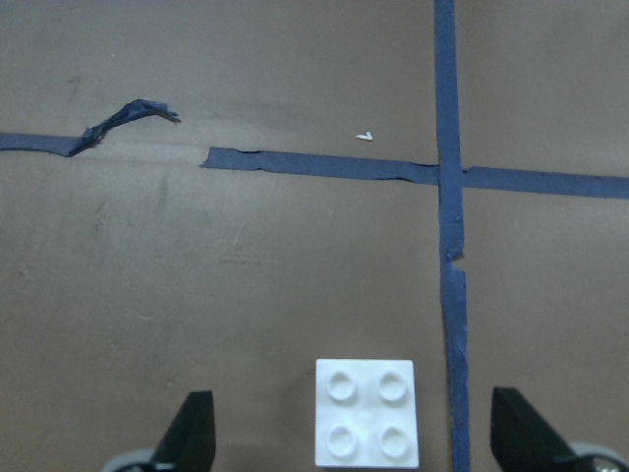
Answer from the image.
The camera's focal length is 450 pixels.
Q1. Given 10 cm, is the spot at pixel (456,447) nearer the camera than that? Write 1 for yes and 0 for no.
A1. 0

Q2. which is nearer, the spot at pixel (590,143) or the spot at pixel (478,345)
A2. spot at pixel (478,345)

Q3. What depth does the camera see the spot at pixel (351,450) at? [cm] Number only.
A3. 13.7

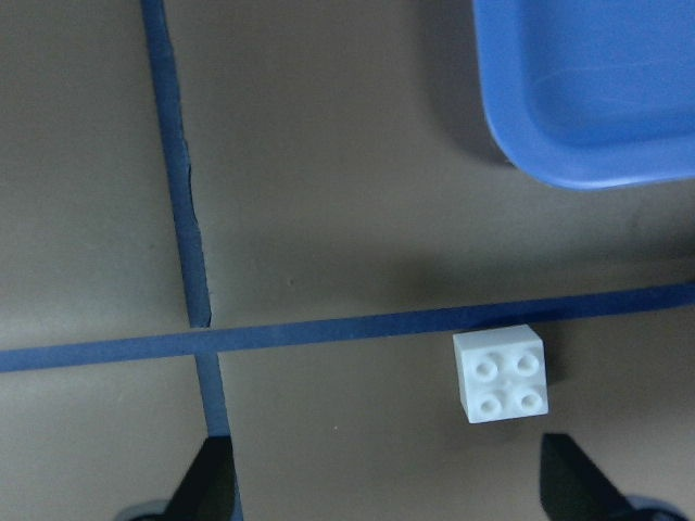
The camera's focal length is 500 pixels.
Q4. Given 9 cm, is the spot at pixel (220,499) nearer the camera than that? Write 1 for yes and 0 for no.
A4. 0

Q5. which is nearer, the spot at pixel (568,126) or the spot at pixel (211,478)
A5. spot at pixel (211,478)

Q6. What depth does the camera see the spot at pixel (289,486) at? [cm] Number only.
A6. 22.4

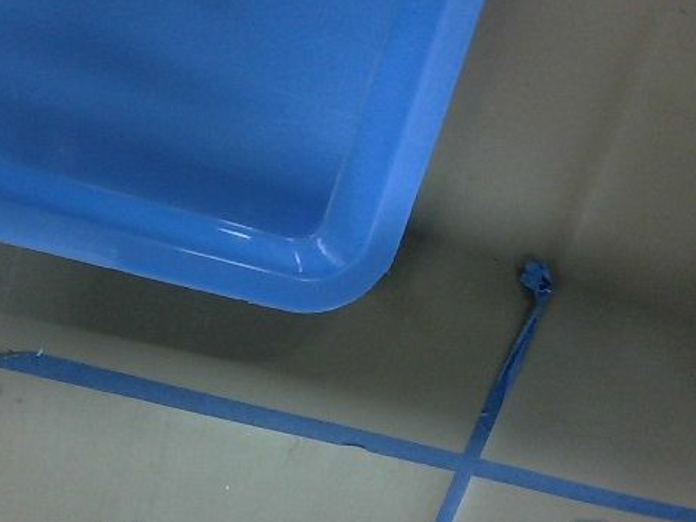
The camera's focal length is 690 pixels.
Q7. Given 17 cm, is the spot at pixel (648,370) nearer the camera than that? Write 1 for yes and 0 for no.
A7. 0

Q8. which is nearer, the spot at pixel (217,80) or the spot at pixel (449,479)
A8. spot at pixel (217,80)

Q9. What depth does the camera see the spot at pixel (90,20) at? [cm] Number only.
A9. 25.5

